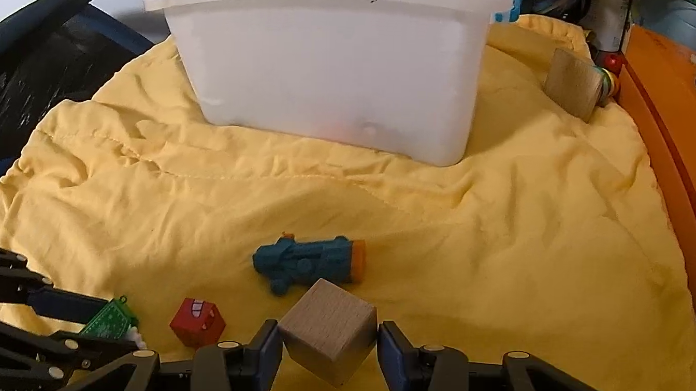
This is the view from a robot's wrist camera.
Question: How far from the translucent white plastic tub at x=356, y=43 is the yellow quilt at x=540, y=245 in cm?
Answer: 17.0 cm

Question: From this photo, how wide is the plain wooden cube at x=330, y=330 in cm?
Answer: 3.4 cm

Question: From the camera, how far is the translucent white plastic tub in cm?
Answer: 22.2 cm

